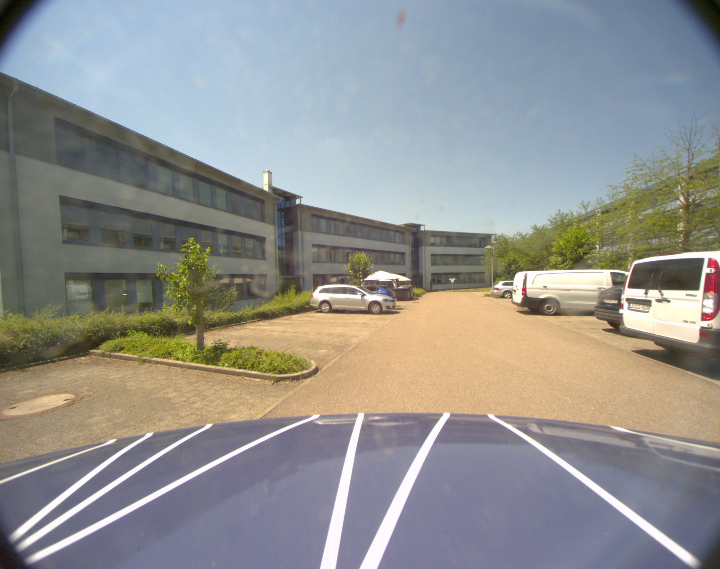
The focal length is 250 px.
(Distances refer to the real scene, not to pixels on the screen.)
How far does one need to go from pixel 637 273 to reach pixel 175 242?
1929 centimetres

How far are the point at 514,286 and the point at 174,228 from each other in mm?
18869

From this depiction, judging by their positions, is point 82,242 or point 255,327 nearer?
point 255,327

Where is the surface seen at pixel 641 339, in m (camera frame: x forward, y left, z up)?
(4.56, -5.04, -0.95)

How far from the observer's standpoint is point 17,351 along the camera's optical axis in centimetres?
461

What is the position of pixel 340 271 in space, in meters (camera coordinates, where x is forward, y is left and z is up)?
(29.68, 2.40, 1.92)

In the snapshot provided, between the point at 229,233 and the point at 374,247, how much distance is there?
62.7 feet

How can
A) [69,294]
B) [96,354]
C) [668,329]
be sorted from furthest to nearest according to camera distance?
[69,294] > [96,354] > [668,329]

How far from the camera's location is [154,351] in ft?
17.4

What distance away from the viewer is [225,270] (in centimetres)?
1798

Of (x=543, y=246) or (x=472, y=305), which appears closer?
(x=472, y=305)

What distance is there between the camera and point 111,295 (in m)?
12.2

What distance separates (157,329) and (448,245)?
42.9 m

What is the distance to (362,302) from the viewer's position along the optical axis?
40.9ft

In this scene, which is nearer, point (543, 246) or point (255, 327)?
point (255, 327)

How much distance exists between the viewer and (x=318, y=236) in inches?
1076

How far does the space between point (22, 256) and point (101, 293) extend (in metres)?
2.74

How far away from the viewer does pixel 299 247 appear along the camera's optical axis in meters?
25.7

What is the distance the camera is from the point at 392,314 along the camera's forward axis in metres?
13.5

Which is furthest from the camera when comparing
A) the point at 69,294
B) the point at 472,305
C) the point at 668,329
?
the point at 472,305

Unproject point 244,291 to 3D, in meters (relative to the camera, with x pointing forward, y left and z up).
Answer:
(19.82, 9.19, -0.30)

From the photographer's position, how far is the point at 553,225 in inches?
1124

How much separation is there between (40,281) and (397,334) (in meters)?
14.1
